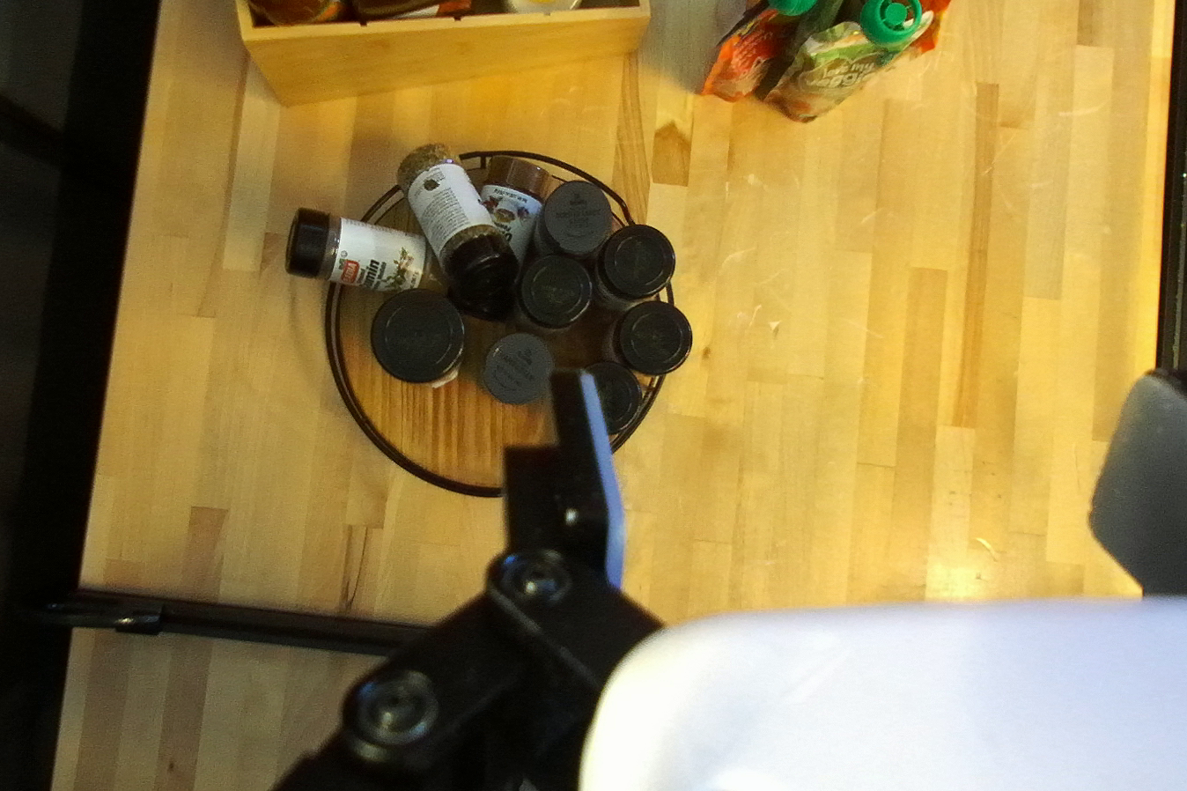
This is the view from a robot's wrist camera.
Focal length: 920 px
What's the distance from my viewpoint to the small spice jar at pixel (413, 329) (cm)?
53.1 cm

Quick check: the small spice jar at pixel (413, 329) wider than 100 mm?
no

